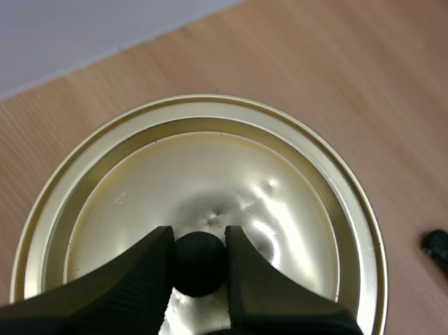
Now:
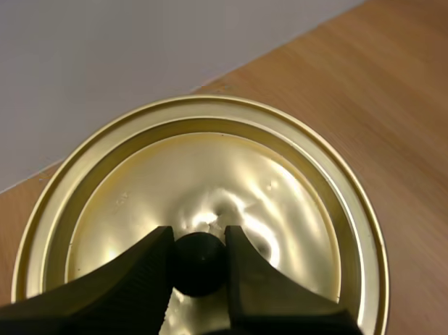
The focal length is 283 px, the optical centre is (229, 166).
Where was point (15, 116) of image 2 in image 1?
out of view
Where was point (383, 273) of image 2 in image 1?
moved
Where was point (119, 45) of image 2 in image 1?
out of view
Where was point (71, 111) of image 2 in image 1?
out of view
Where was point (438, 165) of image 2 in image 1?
[425, 159]
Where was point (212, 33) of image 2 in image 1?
out of view
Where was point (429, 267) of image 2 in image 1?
[408, 274]
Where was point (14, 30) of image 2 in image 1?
out of view
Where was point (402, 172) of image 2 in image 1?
[390, 165]
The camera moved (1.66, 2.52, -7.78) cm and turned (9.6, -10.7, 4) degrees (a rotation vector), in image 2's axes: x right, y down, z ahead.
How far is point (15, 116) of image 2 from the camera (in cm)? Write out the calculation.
Match in image 1: out of view, so can't triangulate
Depth ≈ 27.5 cm
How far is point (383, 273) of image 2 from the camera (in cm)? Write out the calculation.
Match in image 1: it moved, so can't triangulate
Depth ≈ 13.2 cm
